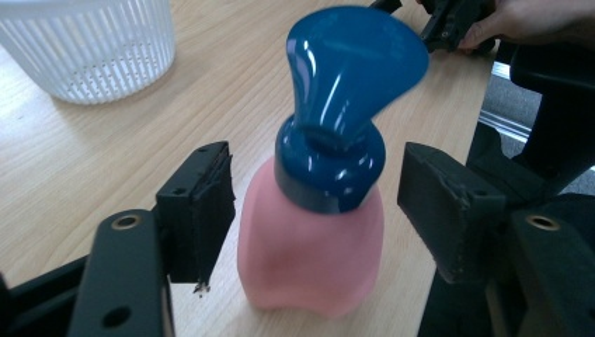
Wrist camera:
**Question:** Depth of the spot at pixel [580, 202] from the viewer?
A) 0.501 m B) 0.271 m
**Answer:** B) 0.271 m

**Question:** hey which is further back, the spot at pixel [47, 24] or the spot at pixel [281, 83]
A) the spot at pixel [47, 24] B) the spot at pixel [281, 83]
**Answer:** B) the spot at pixel [281, 83]

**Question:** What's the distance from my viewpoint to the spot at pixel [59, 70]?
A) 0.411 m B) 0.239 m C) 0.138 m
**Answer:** B) 0.239 m

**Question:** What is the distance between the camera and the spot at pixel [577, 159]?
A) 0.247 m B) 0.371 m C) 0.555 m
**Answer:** B) 0.371 m

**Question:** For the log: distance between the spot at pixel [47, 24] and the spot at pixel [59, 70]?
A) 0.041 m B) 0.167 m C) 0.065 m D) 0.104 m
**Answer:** A) 0.041 m

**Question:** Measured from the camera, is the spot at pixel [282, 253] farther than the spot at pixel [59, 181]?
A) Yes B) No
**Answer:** B) No

